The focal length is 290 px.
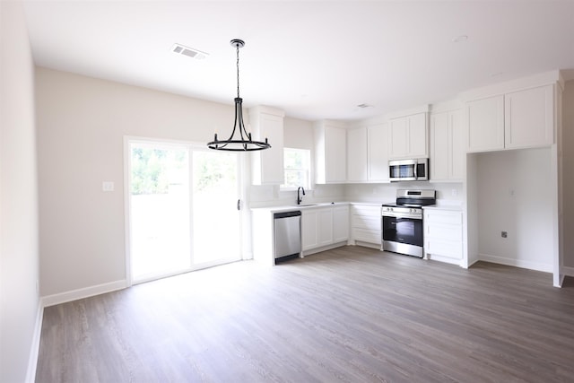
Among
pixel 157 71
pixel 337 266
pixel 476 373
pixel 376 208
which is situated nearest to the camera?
pixel 476 373

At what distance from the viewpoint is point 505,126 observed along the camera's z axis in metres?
4.01

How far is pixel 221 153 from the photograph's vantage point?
4891 mm

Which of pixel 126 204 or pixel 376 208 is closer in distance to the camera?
pixel 126 204

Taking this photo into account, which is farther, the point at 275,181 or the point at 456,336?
the point at 275,181

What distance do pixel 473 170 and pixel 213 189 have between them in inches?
166

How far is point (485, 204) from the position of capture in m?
4.80

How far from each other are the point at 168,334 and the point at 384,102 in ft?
14.9

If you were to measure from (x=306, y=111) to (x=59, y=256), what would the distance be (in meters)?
4.30

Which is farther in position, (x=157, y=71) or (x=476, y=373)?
(x=157, y=71)

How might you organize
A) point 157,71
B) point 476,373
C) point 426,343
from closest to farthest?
point 476,373, point 426,343, point 157,71

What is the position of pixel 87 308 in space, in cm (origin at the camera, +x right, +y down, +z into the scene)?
(-222, 129, 321)

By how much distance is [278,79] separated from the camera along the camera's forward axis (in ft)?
12.4

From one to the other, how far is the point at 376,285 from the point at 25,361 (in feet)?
11.3

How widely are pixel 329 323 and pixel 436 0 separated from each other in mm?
2890

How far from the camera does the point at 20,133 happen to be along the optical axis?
80.6 inches

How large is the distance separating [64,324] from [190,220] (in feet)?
6.55

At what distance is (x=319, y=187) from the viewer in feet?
21.3

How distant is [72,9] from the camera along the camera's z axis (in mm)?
2256

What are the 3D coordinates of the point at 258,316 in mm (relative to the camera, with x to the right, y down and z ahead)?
(-291, 1284, 2980)

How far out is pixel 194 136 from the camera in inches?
177

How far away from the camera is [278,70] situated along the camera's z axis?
3486 mm

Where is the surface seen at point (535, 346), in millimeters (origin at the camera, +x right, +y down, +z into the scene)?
(2012, 1254, 2340)
